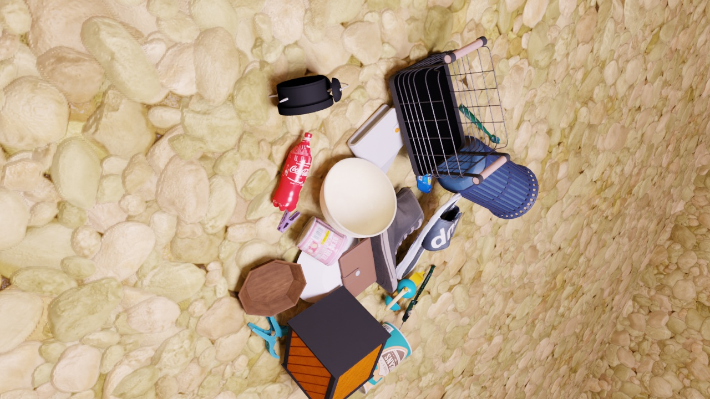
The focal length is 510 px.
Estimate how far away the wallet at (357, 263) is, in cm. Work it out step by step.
Edges: (369, 238), (354, 296)
Actual span ≈ 12.3 cm
Span in pixels = √((369 - 354)² + (296 - 238)²) = 60 px
Depth = focal length × actual span / span in pixels = 510 × 12.3 / 60 = 104.5 cm
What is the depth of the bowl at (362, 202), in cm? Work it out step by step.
Edges: (358, 157), (358, 238)
Actual span ≈ 14.9 cm
Span in pixels = 238 - 157 = 81 px
Depth = focal length × actual span / span in pixels = 510 × 14.9 / 81 = 93.8 cm
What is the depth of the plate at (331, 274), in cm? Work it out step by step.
Edges: (357, 240), (302, 299)
Actual span ≈ 16.3 cm
Span in pixels = √((357 - 302)² + (299 - 240)²) = 81 px
Depth = focal length × actual span / span in pixels = 510 × 16.3 / 81 = 102.6 cm
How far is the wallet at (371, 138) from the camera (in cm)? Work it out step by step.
Edges: (394, 107), (363, 159)
Actual span ≈ 11.5 cm
Span in pixels = √((394 - 363)² + (159 - 107)²) = 61 px
Depth = focal length × actual span / span in pixels = 510 × 11.5 / 61 = 96.1 cm
